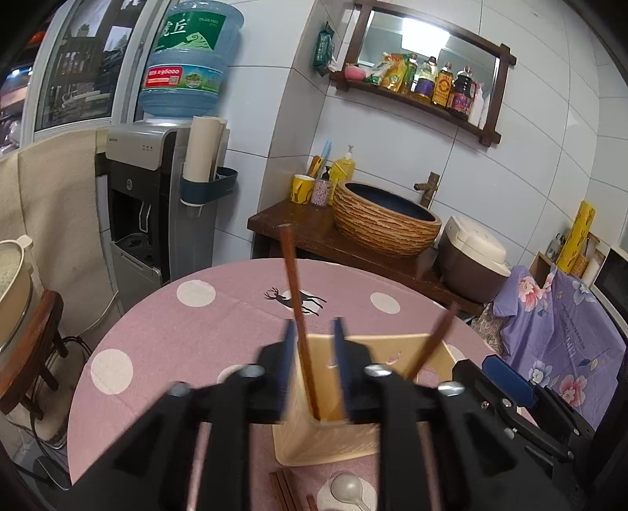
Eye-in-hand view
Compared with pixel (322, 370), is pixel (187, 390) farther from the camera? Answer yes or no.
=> no
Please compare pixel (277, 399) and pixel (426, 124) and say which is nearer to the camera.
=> pixel (277, 399)
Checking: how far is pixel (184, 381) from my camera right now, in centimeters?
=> 24.2cm
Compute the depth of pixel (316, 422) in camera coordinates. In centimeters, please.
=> 11.2cm
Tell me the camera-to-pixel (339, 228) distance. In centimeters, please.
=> 78.1cm
